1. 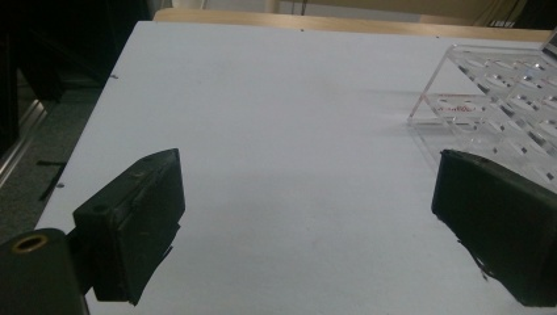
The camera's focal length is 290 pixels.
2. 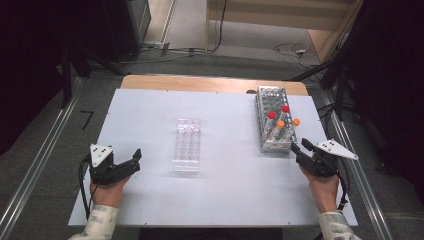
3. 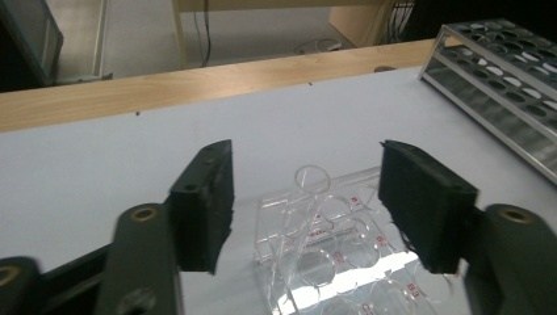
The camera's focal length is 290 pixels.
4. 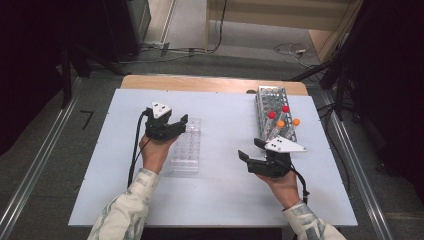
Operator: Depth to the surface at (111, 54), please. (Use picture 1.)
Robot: 115.4 centimetres
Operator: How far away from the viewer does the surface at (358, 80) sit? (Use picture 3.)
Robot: 36.4 centimetres
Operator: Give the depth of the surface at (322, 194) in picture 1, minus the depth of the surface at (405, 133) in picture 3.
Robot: -11.2 centimetres
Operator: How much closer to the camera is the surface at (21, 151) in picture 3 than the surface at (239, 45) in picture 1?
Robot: 7.9 centimetres
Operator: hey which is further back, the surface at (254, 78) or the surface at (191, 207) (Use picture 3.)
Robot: The surface at (254, 78)
